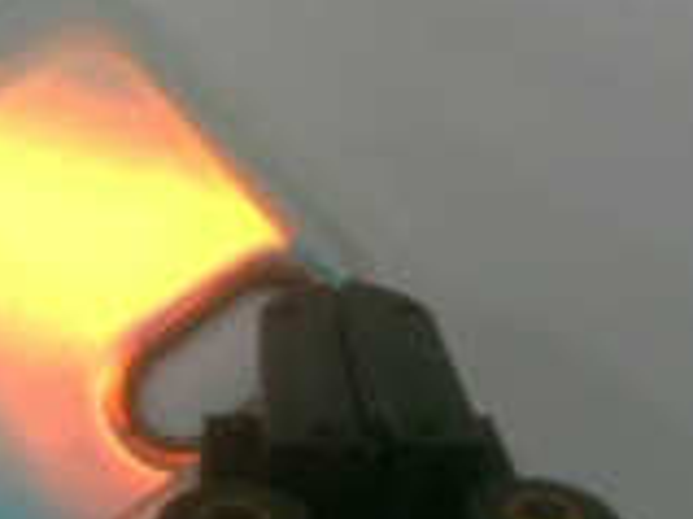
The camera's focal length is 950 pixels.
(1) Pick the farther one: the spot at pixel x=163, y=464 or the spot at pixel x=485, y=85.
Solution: the spot at pixel x=485, y=85
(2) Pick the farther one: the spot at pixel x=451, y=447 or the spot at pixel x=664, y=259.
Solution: the spot at pixel x=664, y=259
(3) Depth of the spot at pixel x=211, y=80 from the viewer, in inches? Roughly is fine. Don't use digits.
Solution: six inches
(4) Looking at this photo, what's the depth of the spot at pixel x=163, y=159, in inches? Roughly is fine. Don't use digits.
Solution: five inches
